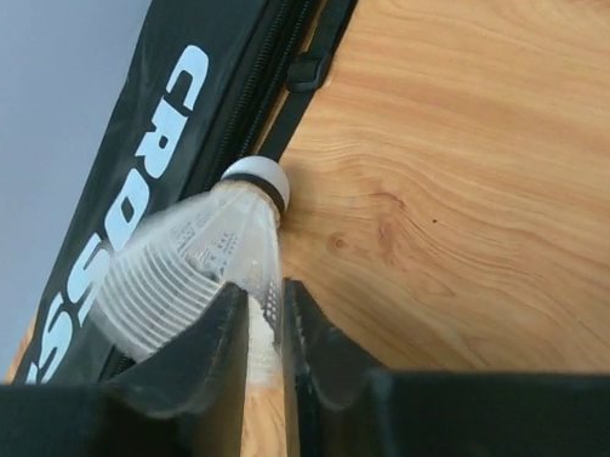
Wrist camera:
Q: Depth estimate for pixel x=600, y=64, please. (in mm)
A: about 125 mm
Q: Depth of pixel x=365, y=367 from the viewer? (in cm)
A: about 8.4 cm
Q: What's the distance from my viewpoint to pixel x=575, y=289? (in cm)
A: about 11.1 cm
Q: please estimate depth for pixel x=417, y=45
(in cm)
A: about 17.4 cm
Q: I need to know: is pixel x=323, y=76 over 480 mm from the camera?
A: nope
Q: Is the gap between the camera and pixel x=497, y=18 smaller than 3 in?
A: nope
